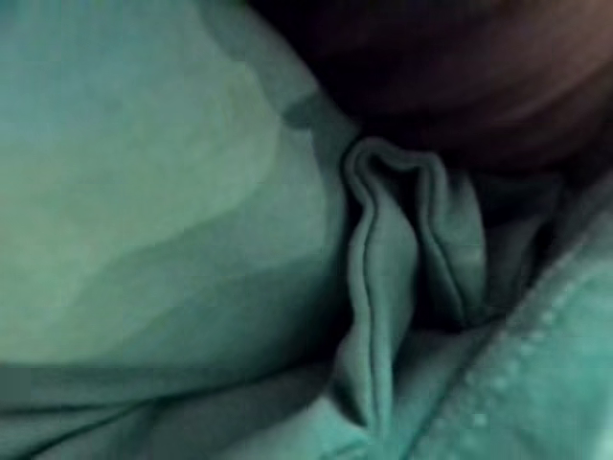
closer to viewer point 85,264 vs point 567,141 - Point 85,264
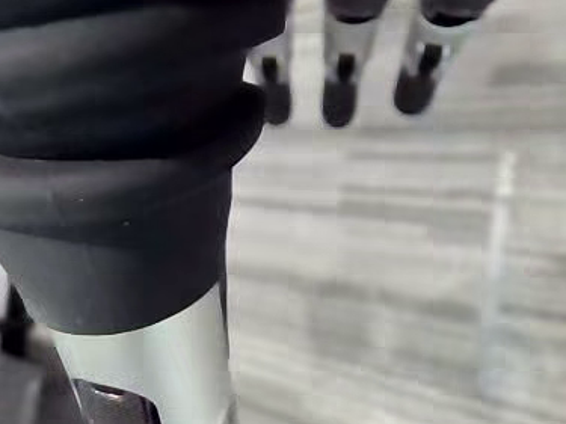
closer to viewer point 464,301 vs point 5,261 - Point 5,261
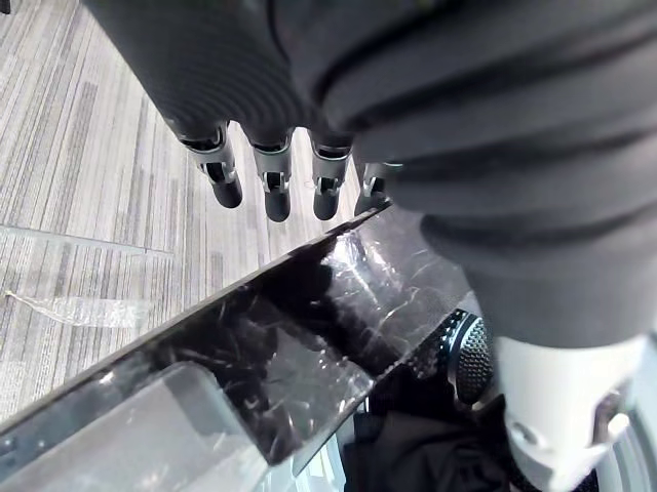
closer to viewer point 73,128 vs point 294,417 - Point 294,417
